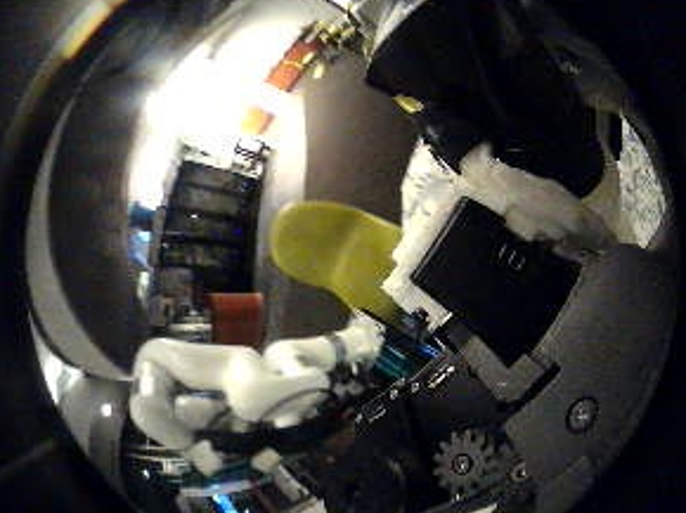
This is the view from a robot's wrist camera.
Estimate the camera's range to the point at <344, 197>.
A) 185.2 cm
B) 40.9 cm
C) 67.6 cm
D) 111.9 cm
A
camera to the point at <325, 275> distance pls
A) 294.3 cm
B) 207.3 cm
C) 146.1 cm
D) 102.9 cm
D
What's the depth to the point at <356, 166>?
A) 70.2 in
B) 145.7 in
A
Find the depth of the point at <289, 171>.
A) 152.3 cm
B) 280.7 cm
B
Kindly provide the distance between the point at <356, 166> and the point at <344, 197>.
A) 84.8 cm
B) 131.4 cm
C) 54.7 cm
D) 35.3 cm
D
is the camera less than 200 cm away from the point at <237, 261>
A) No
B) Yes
A
